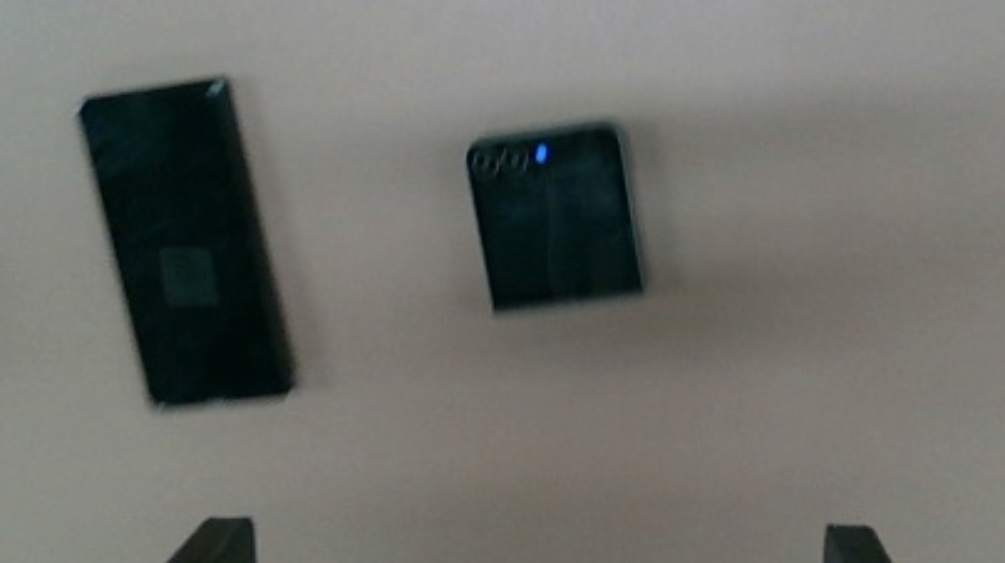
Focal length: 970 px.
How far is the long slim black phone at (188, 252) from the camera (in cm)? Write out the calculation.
Physical size ~ 15.2 cm
Endpoints: (151, 89), (221, 398)
Size in pixels = sqrt((221 - 151)**2 + (398 - 89)**2) = 317 px
Distance from the camera = focal length * physical size / size in pixels = 970 * 15.2 / 317 = 46.5 cm
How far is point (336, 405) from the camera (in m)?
0.476
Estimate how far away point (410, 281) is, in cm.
46.0
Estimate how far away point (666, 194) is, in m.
0.444
